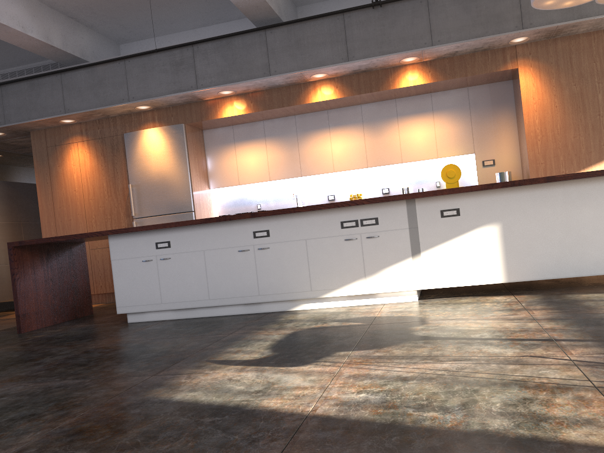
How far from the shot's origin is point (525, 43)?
632 cm

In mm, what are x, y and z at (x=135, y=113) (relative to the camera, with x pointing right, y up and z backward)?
(-2719, 1795, -7537)

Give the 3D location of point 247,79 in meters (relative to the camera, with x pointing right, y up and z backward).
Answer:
(-0.98, 2.00, -6.62)

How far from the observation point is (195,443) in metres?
1.89

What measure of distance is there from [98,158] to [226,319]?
419 cm

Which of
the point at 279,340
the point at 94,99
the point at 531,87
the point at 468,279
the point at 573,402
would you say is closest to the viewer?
the point at 573,402

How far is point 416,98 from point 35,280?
5.23 meters

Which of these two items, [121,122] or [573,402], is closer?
[573,402]

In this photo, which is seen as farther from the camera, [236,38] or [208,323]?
[236,38]

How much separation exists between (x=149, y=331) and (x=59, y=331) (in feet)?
4.16

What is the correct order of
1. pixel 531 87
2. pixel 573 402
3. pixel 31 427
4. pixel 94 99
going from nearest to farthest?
pixel 573 402 → pixel 31 427 → pixel 531 87 → pixel 94 99

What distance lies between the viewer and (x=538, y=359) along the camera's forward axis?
2471 millimetres

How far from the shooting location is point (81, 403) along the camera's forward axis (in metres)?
2.57

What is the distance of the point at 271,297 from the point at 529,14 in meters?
4.25

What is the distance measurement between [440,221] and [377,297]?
890mm

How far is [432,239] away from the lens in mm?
4594

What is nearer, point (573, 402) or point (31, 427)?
point (573, 402)

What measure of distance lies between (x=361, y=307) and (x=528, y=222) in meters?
1.61

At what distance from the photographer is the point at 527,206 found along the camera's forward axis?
14.5ft

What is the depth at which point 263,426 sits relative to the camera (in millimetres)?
1991

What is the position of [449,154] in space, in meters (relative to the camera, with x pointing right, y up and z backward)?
(1.71, 1.13, -7.11)

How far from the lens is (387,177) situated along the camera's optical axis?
754 cm

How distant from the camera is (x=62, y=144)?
7834 millimetres
